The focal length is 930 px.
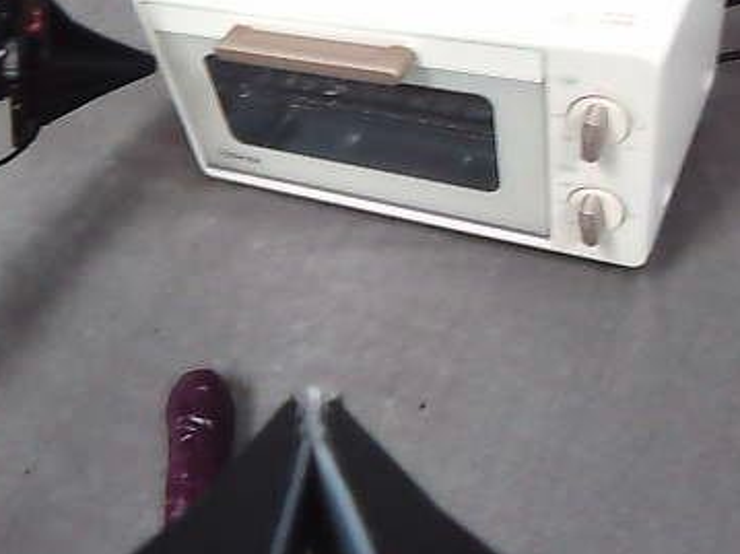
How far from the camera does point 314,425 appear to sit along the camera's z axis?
0.119 metres

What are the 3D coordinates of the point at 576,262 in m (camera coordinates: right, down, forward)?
(0.150, -0.011, 0.686)

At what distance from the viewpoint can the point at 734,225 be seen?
2.255 feet

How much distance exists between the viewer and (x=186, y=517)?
9.3cm

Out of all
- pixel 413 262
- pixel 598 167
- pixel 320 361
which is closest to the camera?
pixel 598 167

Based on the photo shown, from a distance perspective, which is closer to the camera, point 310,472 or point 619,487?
point 310,472

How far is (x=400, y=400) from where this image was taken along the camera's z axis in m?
0.633

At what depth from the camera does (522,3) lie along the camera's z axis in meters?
0.554

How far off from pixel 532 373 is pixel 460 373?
1.88 inches

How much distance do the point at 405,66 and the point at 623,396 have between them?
25.4 cm

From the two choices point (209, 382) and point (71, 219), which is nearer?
point (209, 382)

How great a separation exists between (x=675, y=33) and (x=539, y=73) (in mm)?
76

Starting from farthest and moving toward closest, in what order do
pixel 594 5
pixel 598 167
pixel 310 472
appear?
pixel 598 167 → pixel 594 5 → pixel 310 472

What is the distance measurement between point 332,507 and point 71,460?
1.903 ft

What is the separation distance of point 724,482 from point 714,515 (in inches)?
0.90

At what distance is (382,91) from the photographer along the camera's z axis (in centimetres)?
61.6

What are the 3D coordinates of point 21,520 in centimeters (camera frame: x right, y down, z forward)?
(-23.1, 16.2, 61.5)

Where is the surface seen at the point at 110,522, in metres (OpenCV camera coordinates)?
(-0.169, 0.160, 0.605)

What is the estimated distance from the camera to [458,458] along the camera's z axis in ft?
1.970

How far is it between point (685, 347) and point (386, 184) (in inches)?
9.23

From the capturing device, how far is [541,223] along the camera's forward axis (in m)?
0.647

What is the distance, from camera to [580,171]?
0.590 meters

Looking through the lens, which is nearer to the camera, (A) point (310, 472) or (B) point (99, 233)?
(A) point (310, 472)
